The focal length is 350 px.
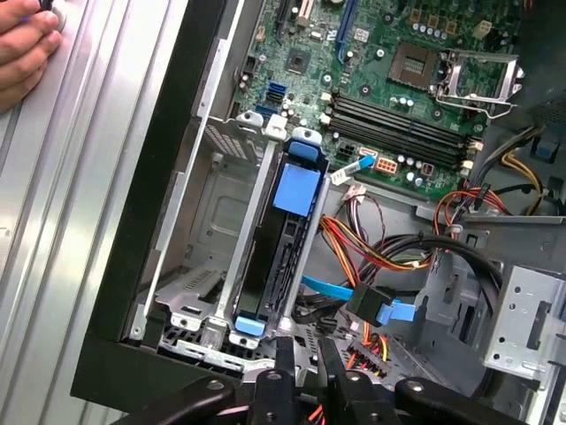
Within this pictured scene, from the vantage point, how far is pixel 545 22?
0.314 m

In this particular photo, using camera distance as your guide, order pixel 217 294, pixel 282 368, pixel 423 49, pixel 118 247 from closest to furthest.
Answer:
pixel 282 368 → pixel 118 247 → pixel 217 294 → pixel 423 49

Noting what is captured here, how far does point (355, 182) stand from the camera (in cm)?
35.6

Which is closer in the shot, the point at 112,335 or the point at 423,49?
the point at 112,335

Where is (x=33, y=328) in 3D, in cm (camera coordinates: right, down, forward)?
(-25.9, 11.6, 35.8)

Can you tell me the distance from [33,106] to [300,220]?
0.325 metres

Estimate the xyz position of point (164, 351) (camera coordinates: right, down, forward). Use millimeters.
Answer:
(-66, 75, 193)

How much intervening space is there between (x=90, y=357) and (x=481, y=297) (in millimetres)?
340

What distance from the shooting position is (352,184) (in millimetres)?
354

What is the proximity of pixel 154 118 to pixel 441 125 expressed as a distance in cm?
28.2

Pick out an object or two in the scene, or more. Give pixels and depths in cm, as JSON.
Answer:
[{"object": "disk", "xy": [280, 256], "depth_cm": 20.8}]

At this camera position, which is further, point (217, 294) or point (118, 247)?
point (217, 294)

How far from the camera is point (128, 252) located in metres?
0.185

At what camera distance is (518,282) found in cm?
20.0

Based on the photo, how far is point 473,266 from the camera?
0.899ft

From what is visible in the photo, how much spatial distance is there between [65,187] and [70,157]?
3.1 centimetres

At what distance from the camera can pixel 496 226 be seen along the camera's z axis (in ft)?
0.928

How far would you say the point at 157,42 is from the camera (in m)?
0.357
